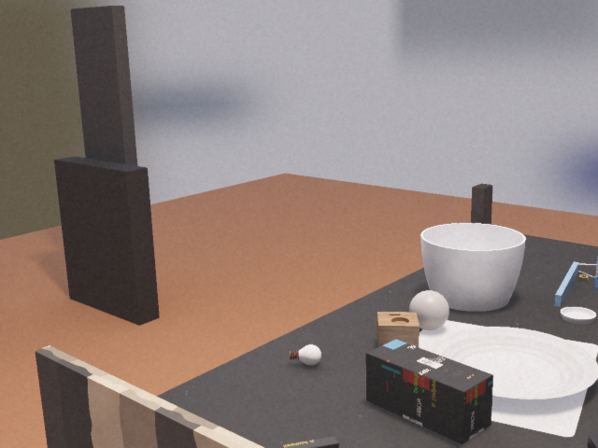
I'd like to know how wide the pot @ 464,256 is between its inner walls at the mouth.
18.2 cm
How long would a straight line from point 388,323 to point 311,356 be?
13.6 cm
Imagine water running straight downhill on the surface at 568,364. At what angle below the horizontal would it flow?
22 degrees
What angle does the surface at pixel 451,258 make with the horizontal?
87 degrees
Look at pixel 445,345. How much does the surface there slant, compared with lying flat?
25 degrees
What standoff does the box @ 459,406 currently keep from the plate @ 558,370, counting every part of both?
2.4 cm
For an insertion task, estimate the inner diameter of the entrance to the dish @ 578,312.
5.3 cm
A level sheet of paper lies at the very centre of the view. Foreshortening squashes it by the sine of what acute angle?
15 degrees
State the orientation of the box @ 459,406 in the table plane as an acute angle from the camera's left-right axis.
47 degrees
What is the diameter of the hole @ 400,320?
2.9 cm
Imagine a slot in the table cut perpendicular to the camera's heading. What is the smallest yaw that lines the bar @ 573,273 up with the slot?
61 degrees
